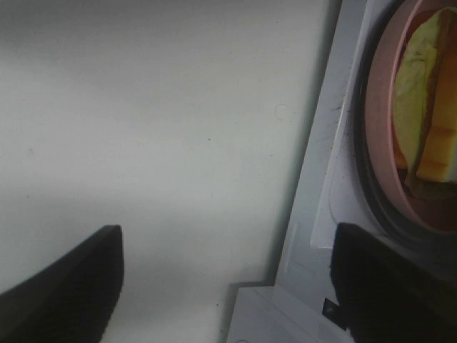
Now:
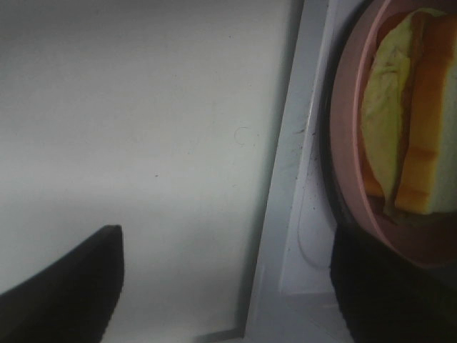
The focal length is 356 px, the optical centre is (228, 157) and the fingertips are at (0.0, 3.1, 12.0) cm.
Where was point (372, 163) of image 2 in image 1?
[399, 139]
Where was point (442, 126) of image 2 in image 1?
out of view
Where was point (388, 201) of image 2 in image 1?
[410, 172]
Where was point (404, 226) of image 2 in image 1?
[420, 199]
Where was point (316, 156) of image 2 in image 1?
[349, 131]
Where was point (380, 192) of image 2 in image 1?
[404, 164]
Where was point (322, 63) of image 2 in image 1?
[359, 49]
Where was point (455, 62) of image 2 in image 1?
out of view
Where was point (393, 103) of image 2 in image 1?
[420, 88]
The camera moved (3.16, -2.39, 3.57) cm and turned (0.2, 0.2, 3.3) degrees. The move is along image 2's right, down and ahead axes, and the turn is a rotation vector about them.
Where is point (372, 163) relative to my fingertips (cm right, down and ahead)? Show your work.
In image 1: (399, 139)
Lens distortion: small
Without the rotation = (399, 139) rotated by (-0.2, -0.2, -3.3) degrees = (396, 131)
Parallax in y = 131 - 163 = -32 px
Pixels from centre = 131 - 157 = -26 px
Depth = (focal length * move down - pixels from centre * move ahead) / parallax = (356 * (-2.39) - (-26) * 3.57) / (-32) = (-850.84 - (-92.82)) / (-32) = -758.02 / (-32) = 23.7 cm
Right of the camera = (x - centre x) * depth / focal length = (372 - 228) * 23.7 / 356 = 9.6 cm
Down from the camera = (y - centre y) * depth / focal length = (163 - 157) * 23.7 / 356 = 0.4 cm
From the fingertips = (right, down, depth) - fingertips = (9.6, 0.4, 23.7) - (0.0, 3.1, 12.0) = (9.6, -2.7, 11.7) cm
Between the fingers? no
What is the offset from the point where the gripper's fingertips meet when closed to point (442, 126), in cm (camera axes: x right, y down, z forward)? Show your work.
In image 1: out of view, so can't triangulate
Estimated depth: about 21.8 cm
Right of the camera: about 12.9 cm
Down from the camera: about -1.9 cm
From the fingertips = (right, down, depth) - fingertips = (12.9, -1.9, 21.8) - (0.0, 3.1, 12.0) = (12.9, -5.0, 9.8) cm
Between the fingers? no
